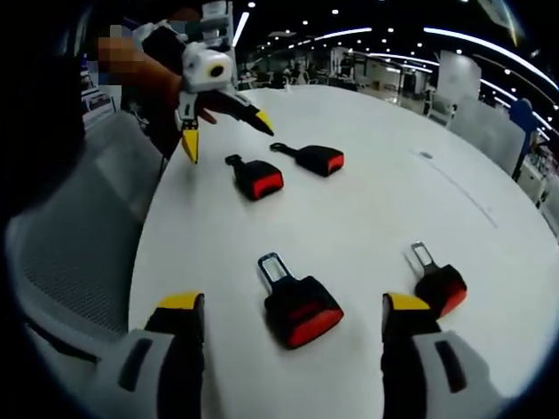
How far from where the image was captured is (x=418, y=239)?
17.8 centimetres

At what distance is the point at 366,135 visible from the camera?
421 mm

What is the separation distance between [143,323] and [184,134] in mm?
235

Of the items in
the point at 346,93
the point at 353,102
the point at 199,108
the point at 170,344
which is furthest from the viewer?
the point at 346,93

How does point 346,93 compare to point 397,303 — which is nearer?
point 397,303

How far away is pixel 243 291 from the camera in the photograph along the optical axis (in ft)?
0.51

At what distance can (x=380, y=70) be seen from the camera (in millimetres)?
3909

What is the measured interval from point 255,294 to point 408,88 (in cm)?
633.0

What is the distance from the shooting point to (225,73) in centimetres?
22.6

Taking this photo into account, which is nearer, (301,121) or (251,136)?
(251,136)

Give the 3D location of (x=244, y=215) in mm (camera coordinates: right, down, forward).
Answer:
(-44, 7, 231)

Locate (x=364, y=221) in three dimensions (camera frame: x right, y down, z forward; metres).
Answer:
(0.101, 0.014, 0.208)

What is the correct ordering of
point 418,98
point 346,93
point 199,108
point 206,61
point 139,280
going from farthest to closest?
point 418,98, point 346,93, point 199,108, point 206,61, point 139,280

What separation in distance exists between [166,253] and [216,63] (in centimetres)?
26.8

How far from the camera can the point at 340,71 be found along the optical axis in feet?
14.56

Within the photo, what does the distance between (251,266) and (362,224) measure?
13.4 centimetres

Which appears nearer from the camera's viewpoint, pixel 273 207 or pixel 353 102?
pixel 273 207

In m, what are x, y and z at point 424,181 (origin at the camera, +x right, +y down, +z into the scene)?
(0.264, -0.053, 0.264)

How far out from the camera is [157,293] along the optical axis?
0.15 m

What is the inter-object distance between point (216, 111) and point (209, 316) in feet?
1.02

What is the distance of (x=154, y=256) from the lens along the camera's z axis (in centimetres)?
19.0

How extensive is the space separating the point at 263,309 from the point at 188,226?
145mm

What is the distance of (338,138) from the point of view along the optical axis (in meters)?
0.40
